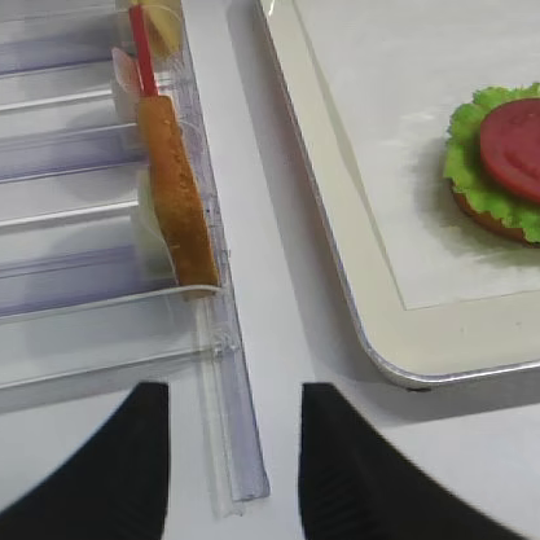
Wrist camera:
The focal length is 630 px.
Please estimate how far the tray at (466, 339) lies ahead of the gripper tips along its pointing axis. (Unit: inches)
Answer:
7.0
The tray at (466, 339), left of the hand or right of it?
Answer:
right
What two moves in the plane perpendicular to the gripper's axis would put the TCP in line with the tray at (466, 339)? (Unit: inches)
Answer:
right 4.6; down 2.8
